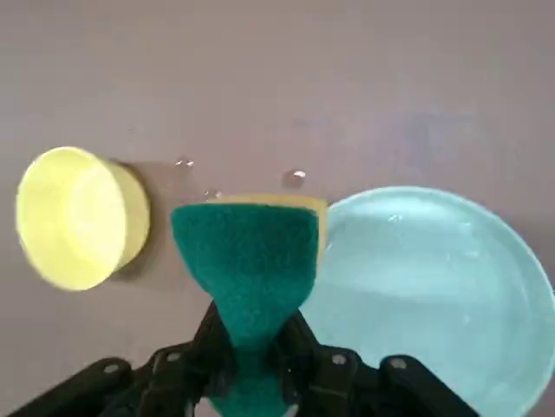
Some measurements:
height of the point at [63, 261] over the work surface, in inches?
It's 1 inch up.
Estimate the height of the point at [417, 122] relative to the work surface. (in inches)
Its height is 0 inches.
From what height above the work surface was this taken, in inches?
It's 10 inches up.
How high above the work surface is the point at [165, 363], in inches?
It's 7 inches up.
